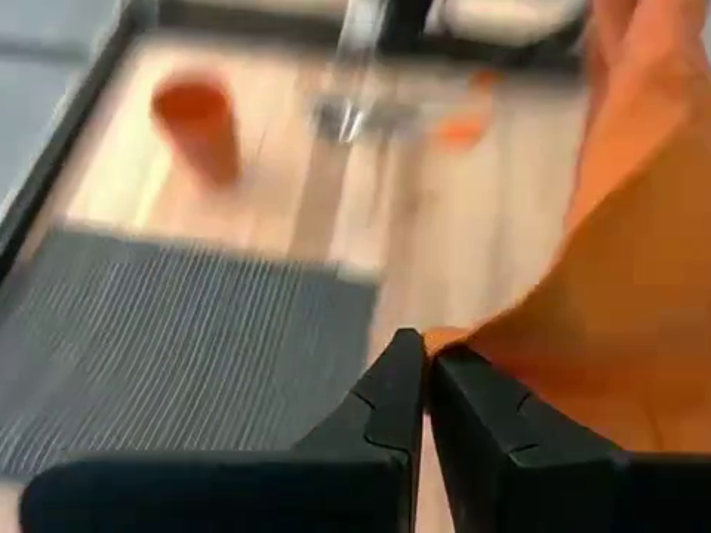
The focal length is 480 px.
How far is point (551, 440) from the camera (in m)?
0.060
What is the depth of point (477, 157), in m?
0.564
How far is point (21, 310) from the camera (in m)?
0.461
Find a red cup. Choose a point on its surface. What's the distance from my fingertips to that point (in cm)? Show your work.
Where the fingertips would meet: at (421, 355), depth ≈ 11.0 cm
Red cup: at (193, 113), depth ≈ 48.8 cm
Ahead = object depth - fingertip depth = 48.8 - 11.0 = 37.8 cm
Right of the fingertips ≈ -19.8 cm
Down from the fingertips ≈ -18.1 cm
Distance = √(ahead² + right² + down²) = √(37.8² + (-19.8)² + (-18.1)²) = 46.4 cm
